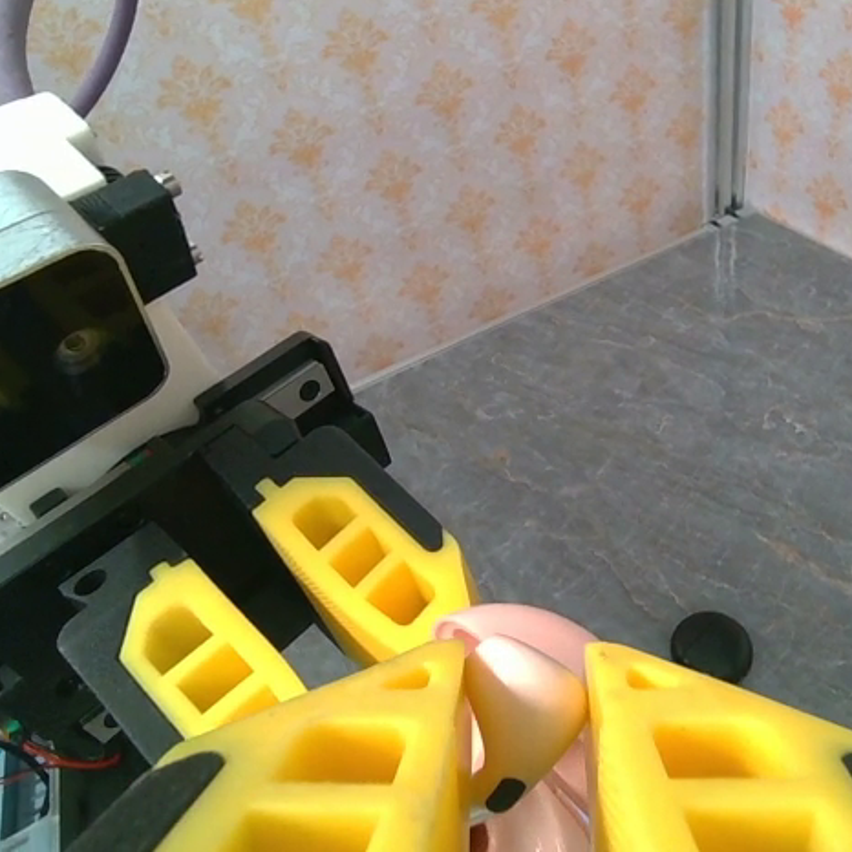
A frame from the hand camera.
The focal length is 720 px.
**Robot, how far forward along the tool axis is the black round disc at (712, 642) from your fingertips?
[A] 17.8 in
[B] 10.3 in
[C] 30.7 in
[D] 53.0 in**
B

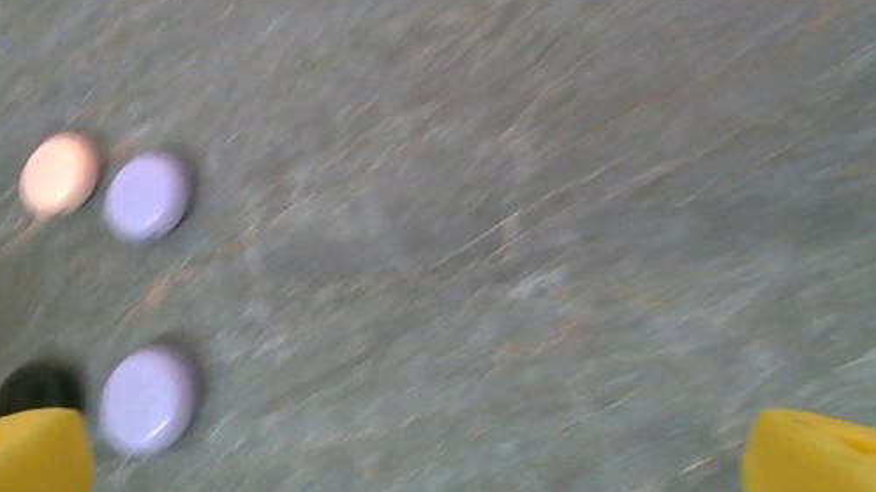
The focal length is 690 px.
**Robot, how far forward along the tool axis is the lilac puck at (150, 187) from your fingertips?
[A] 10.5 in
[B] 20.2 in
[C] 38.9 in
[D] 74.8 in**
A

